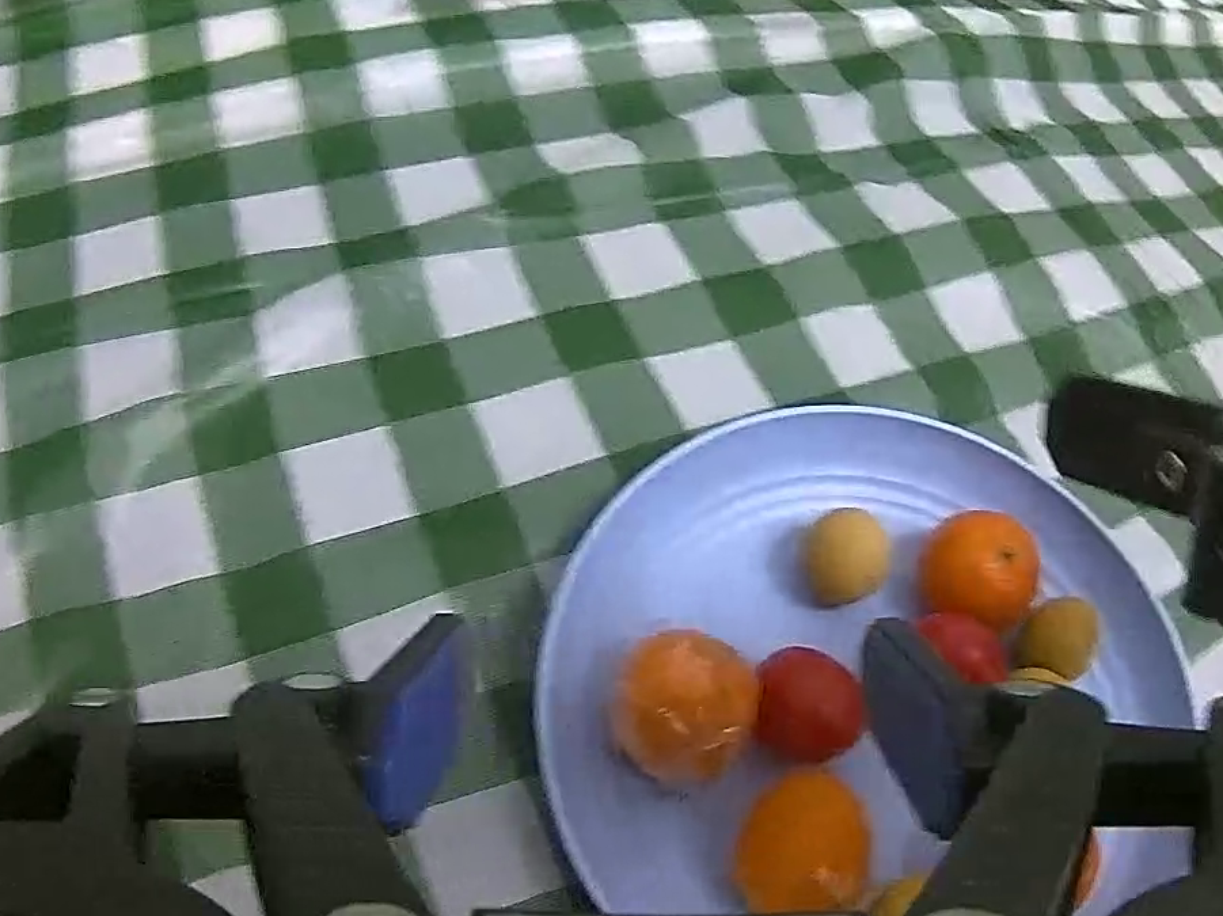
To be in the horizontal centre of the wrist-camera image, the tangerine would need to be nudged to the left.
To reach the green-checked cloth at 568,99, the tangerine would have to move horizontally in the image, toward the left.
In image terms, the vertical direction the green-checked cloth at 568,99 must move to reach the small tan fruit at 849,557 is down.
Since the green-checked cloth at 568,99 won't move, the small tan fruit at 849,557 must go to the left in the image to meet it.
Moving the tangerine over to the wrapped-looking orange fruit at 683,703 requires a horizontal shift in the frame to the left.
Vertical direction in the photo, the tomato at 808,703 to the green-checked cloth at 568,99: up.
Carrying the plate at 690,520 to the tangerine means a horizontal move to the right in the frame.
